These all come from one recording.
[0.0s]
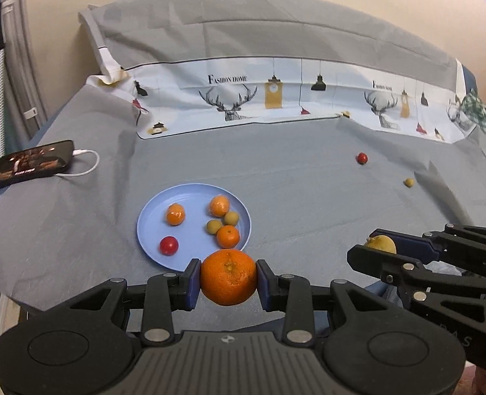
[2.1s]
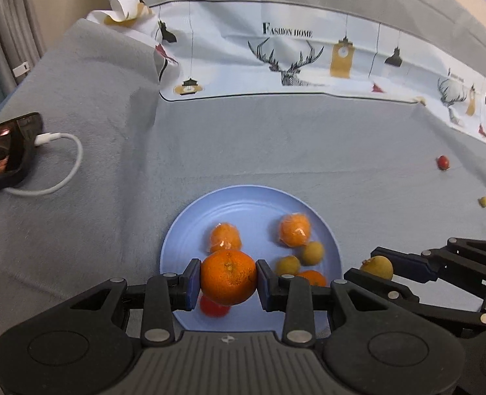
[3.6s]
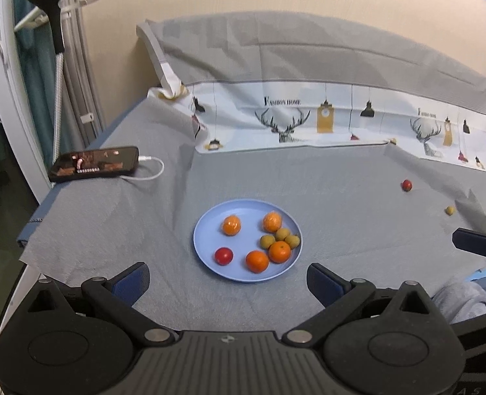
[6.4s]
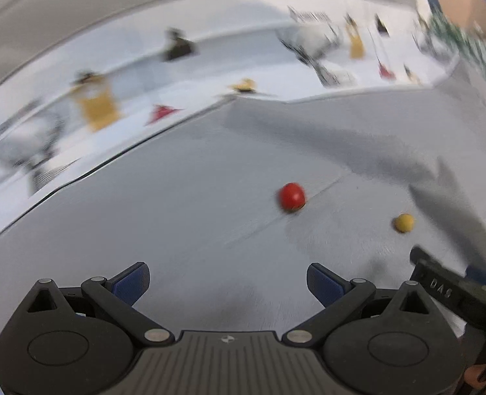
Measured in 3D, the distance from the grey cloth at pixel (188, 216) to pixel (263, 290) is 0.121 m.
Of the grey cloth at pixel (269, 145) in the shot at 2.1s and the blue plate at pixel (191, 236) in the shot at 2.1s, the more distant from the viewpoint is the grey cloth.
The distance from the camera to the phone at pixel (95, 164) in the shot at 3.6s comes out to 0.351 m.
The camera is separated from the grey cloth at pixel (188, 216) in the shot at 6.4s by 0.279 m.
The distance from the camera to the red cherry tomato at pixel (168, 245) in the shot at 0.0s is 0.374 m.
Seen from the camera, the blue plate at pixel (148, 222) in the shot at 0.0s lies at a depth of 0.417 m.
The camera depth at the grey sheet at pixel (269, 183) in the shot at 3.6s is 0.610 m.
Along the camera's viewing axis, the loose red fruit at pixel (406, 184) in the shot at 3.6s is 0.591 m out.
